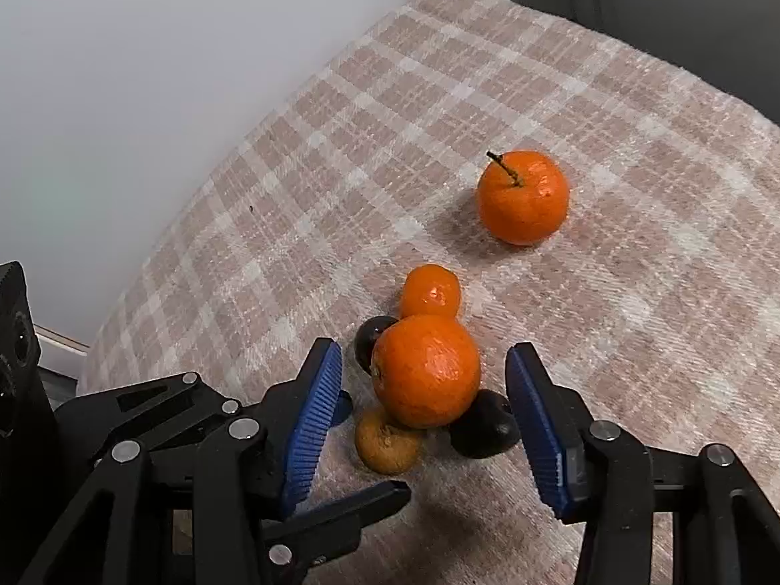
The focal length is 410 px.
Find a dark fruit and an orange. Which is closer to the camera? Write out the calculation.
Dark fruit: at (362, 338), depth ≈ 15.2 cm
Orange: at (425, 359), depth ≈ 11.9 cm
Compare the depths: 11.9 < 15.2
Closer to the camera: orange
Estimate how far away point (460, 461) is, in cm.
13.6
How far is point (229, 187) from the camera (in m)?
0.253
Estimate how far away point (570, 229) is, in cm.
16.0
